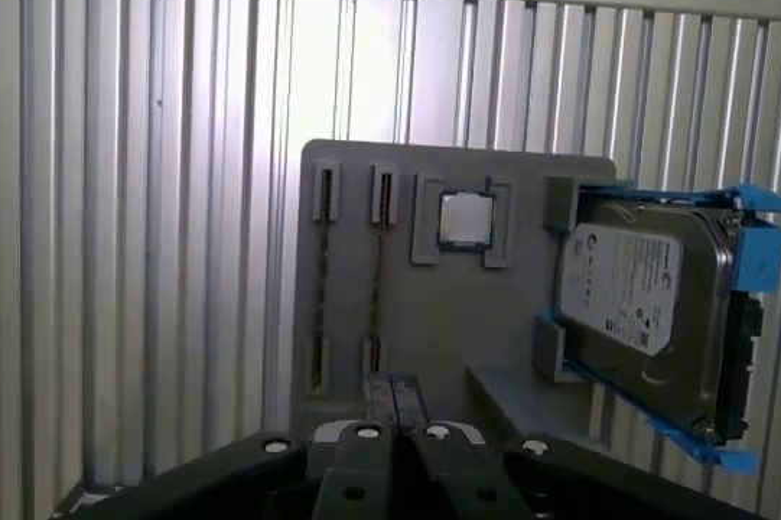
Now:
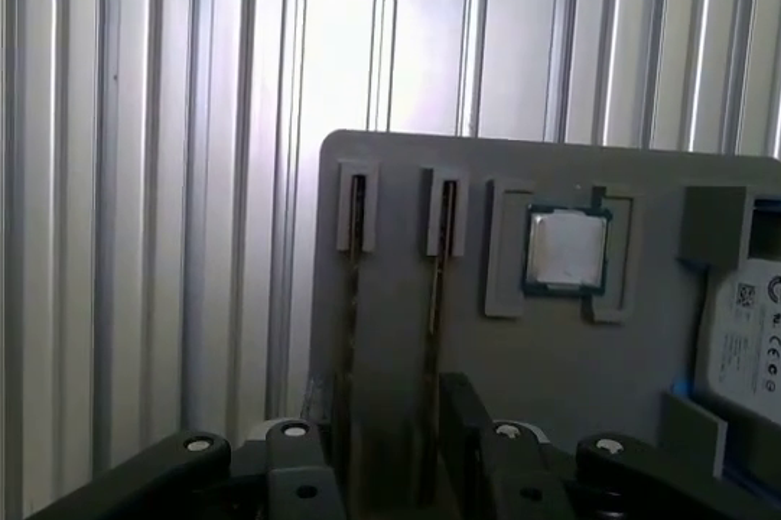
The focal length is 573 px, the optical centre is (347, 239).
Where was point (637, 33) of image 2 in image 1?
[516, 73]
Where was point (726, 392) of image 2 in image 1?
[569, 312]
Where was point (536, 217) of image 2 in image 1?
[445, 197]
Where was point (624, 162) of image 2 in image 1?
[504, 160]
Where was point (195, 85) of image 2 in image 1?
[215, 108]
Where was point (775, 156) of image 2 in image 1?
[611, 156]
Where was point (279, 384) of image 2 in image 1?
[274, 314]
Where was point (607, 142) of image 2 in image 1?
[496, 146]
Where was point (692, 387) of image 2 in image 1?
[554, 312]
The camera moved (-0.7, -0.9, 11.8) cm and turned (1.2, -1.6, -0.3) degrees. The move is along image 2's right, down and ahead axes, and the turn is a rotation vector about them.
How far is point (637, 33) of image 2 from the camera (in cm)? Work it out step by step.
In image 1: (516, 73)
Lens distortion: small
With the camera's turn undone = (516, 73) rotated by (-1.2, 1.6, 0.3) degrees = (533, 85)
Parallax in x = 533 - 637 = -104 px
Pixels from centre = 533 - 347 = 186 px
Depth = (focal length × move right - pixels from centre × move ahead) / parallax = (573 × (-0.7) - 186 × 11.8) / (-104) = (-401.1 - 2194.8) / (-104) = -2595.9 / (-104) = 25.0 cm
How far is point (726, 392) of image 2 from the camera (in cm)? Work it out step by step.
In image 1: (569, 312)
Lens distortion: small
With the camera's turn undone = (569, 312) rotated by (-1.2, 1.6, 0.3) degrees = (588, 326)
Parallax in x = 588 - 726 = -138 px
Pixels from centre = 588 - 347 = 241 px
Depth = (focal length × move right - pixels from centre × move ahead) / parallax = (573 × (-0.7) - 241 × 11.8) / (-138) = (-401.1 - 2843.8) / (-138) = -3244.9 / (-138) = 23.5 cm
